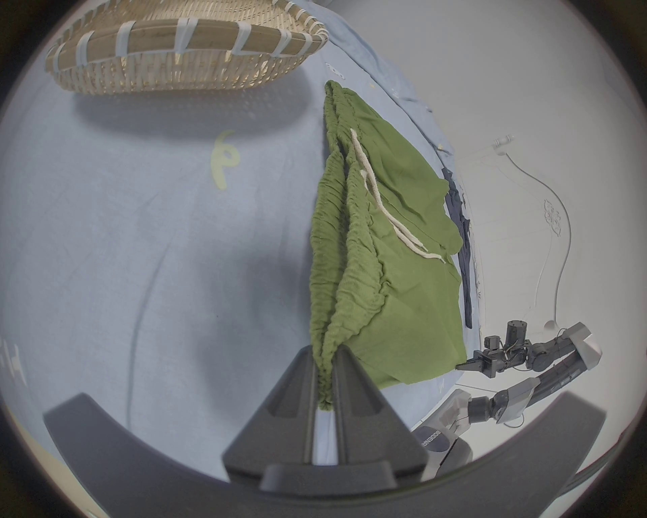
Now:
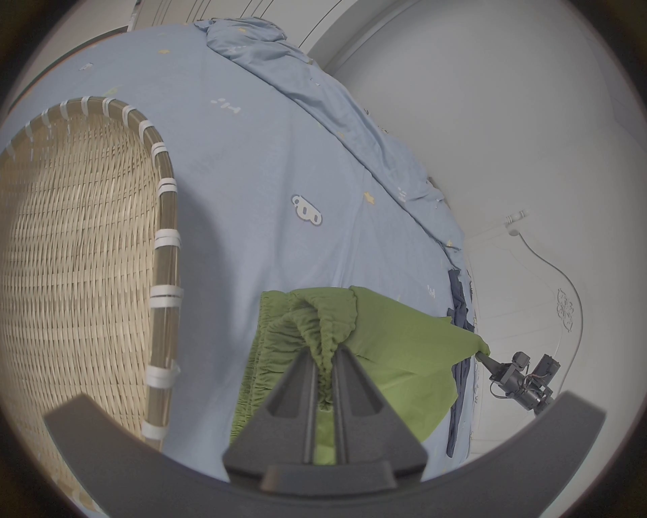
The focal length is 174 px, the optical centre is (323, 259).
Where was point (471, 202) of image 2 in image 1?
[461, 129]
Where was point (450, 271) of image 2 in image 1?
[443, 169]
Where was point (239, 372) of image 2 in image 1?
[319, 109]
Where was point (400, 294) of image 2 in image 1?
hidden
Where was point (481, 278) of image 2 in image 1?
[472, 191]
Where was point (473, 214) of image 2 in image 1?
[463, 139]
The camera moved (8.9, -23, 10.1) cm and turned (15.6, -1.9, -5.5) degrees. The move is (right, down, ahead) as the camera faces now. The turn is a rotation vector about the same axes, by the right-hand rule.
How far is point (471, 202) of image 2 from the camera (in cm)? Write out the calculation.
Same point in image 1: (461, 129)
Lens distortion: too large to triangulate
Estimated depth ≈ 119.1 cm
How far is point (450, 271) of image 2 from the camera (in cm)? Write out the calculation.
Same point in image 1: (443, 169)
Lens distortion: too large to triangulate
Estimated depth ≈ 63.5 cm
